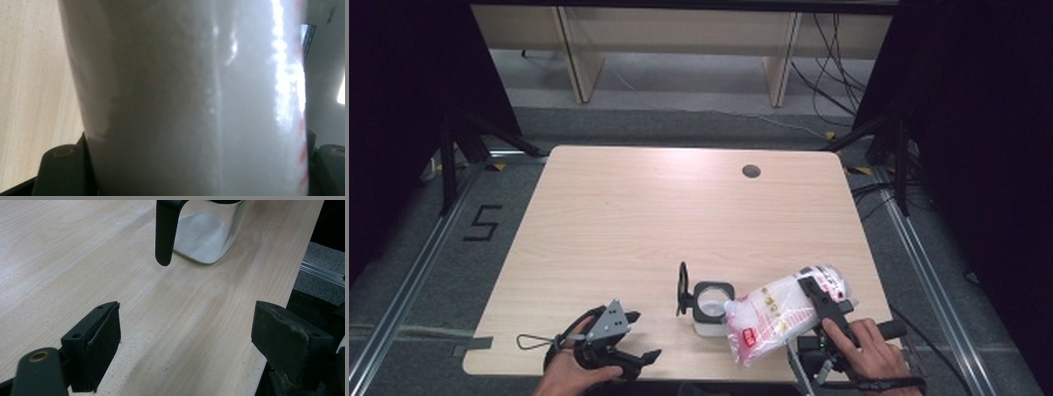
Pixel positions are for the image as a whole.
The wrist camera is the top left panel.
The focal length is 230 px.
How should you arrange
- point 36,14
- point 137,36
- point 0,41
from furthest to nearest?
point 36,14 → point 0,41 → point 137,36

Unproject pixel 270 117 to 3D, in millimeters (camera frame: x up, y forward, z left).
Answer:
(-5, 60, -25)

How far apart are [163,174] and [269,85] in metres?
0.035

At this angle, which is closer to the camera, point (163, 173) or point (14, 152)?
point (163, 173)

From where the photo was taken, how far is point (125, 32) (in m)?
0.053

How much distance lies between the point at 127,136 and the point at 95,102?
0.013 metres

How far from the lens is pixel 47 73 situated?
0.205 meters

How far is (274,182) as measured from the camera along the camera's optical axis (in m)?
0.064

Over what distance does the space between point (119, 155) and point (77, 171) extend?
0.60 inches

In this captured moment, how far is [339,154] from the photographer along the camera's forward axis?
7.3 centimetres

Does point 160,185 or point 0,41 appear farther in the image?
point 0,41

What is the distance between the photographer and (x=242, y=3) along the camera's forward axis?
0.171ft

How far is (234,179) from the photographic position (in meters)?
0.061

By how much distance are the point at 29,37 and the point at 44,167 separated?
0.486 ft

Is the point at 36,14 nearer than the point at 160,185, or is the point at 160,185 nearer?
the point at 160,185

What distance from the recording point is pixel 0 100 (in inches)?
6.67

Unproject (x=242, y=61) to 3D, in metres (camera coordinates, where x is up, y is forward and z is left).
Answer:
(0.009, 0.056, -0.016)

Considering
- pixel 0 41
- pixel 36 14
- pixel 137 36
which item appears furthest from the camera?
pixel 36 14

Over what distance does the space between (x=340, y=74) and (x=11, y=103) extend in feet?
7.509

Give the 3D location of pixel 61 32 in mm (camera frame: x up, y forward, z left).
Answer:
(59, 207, 101)

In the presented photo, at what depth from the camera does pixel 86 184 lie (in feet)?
0.215

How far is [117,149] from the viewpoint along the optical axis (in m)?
0.063
